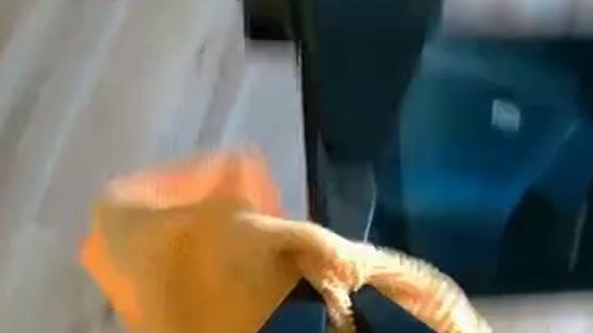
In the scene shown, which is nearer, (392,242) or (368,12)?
(368,12)

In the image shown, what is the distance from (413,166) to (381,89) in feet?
0.786

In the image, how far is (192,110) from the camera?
0.345 meters

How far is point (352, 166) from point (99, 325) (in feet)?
0.768

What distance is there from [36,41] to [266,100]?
15.2cm

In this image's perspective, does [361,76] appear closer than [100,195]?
Yes

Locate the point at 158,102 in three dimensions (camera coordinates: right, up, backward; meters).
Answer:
(-0.089, 0.041, -0.343)

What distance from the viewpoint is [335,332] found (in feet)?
0.286

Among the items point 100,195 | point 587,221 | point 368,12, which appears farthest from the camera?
point 587,221

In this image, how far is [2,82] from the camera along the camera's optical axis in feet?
1.087

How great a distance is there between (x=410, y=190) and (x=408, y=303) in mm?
244

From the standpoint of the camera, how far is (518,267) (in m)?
0.338

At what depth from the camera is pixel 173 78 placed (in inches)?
13.78

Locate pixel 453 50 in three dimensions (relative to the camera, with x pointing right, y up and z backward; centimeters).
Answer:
(11.3, 8.3, -38.6)

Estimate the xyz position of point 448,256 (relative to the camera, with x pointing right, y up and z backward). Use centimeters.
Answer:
(9.8, -5.8, -33.2)

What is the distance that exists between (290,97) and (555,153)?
19.0 centimetres

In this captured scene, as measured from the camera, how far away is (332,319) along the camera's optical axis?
0.087m

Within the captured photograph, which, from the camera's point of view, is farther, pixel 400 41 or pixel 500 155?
pixel 500 155

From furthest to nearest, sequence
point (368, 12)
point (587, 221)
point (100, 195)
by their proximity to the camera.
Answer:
point (587, 221)
point (100, 195)
point (368, 12)

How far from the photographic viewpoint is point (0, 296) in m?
0.292

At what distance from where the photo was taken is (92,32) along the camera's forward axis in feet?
1.152

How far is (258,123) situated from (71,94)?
0.119 metres

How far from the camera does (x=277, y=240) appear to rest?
10.8 cm
